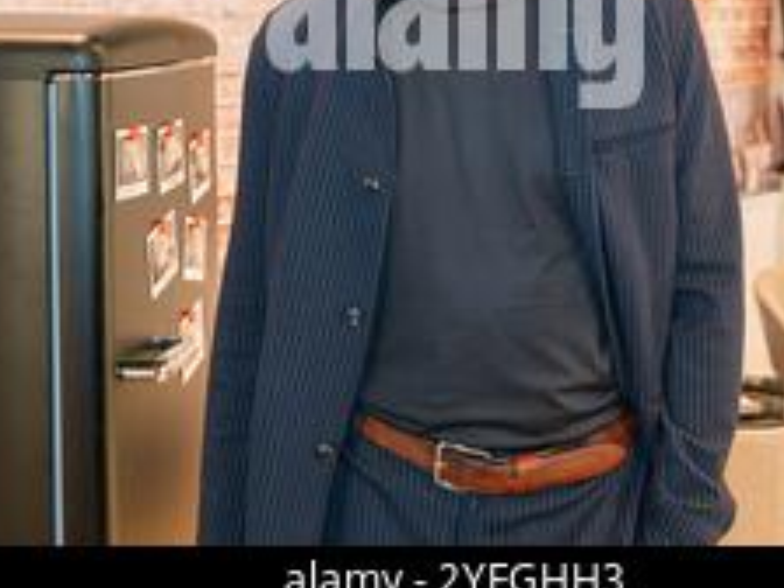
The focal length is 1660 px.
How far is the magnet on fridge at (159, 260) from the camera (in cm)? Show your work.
Edges: (159, 218), (163, 292)
Physical size ≈ 10.8 cm
Apparent size = √((163 - 159)² + (292 - 218)²) = 74 px
Distance = focal length × physical size / apparent size = 1660 × 10.8 / 74 = 242.3 cm
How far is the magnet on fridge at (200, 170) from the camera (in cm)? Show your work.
Edges: (200, 129), (201, 197)
Physical size ≈ 10.8 cm
Apparent size = √((201 - 200)² + (197 - 129)²) = 68 px
Distance = focal length × physical size / apparent size = 1660 × 10.8 / 68 = 263.6 cm
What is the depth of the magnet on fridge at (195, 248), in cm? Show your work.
Edges: (196, 215), (194, 281)
Physical size ≈ 10.4 cm
Apparent size = √((196 - 194)² + (281 - 215)²) = 66 px
Distance = focal length × physical size / apparent size = 1660 × 10.4 / 66 = 261.6 cm
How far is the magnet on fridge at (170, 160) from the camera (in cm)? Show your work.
Edges: (169, 122), (170, 191)
Physical size ≈ 10.3 cm
Apparent size = √((170 - 169)² + (191 - 122)²) = 69 px
Distance = focal length × physical size / apparent size = 1660 × 10.3 / 69 = 247.8 cm
